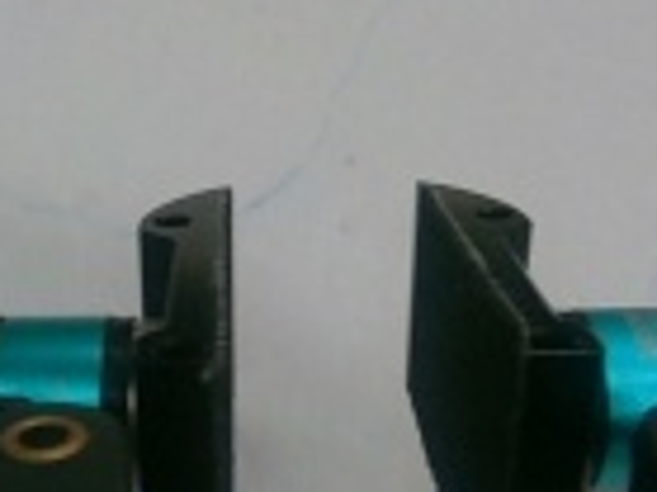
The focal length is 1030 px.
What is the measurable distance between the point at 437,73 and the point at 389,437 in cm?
8.6

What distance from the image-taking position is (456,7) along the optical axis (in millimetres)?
238

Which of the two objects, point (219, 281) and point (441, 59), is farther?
point (441, 59)

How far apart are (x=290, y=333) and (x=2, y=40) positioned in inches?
3.77

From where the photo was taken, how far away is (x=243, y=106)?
0.217m

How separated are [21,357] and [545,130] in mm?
156

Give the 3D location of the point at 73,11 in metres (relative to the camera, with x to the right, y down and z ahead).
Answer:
(-0.058, -0.053, 0.229)

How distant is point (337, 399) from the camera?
7.21 inches

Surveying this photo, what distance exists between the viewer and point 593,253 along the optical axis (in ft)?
0.671

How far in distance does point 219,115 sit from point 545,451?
0.144m

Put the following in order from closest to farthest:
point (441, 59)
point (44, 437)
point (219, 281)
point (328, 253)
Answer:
point (44, 437) → point (219, 281) → point (328, 253) → point (441, 59)

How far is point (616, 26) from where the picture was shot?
0.238 metres

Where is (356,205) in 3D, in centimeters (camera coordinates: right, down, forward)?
(0.5, -0.8, 20.6)

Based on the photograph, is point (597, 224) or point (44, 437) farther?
point (597, 224)

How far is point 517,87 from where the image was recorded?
22.6 cm

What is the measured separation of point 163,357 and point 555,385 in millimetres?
31

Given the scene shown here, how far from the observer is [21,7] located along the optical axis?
0.749 ft

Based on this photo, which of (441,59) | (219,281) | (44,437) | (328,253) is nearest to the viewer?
(44,437)

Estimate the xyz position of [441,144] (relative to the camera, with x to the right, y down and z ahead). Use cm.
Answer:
(2.3, -2.1, 21.6)

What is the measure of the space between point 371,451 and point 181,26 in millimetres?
106

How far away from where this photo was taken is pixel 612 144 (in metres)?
0.220

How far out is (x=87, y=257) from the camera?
0.194 m
